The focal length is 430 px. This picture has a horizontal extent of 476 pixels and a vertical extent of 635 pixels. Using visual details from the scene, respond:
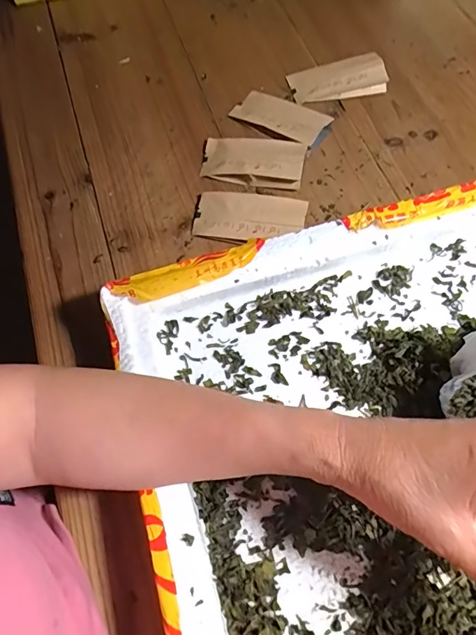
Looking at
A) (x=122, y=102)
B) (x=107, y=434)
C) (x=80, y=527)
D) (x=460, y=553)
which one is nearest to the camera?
(x=460, y=553)

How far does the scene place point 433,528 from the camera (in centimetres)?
22.1

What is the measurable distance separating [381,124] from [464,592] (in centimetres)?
45.6

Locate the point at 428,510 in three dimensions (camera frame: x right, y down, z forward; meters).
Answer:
(0.097, 0.099, 0.222)

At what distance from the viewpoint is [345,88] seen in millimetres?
512

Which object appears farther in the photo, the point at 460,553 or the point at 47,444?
the point at 47,444

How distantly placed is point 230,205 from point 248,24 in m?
0.321

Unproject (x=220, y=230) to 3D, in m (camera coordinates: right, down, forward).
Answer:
(-0.018, -0.086, 0.432)

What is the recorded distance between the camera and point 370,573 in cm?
29.8

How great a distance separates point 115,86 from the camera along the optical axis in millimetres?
532

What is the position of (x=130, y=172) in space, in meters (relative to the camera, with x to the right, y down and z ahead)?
(-0.118, -0.159, 0.475)

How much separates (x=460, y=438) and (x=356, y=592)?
5.62 inches

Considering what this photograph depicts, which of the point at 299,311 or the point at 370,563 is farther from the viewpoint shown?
the point at 299,311

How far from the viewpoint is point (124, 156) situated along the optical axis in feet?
1.606

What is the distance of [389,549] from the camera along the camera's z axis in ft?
0.976

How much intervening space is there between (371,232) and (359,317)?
0.076 metres

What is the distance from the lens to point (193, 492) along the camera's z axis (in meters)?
0.316

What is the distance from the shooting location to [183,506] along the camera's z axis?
30.0 centimetres

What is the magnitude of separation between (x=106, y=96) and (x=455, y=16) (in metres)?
0.475

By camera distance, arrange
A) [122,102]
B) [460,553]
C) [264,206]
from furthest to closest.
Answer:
[122,102] > [264,206] > [460,553]

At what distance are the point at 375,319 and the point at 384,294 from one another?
0.027 m

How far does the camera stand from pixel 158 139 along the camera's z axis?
500 millimetres

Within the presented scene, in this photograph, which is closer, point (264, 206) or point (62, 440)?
point (62, 440)
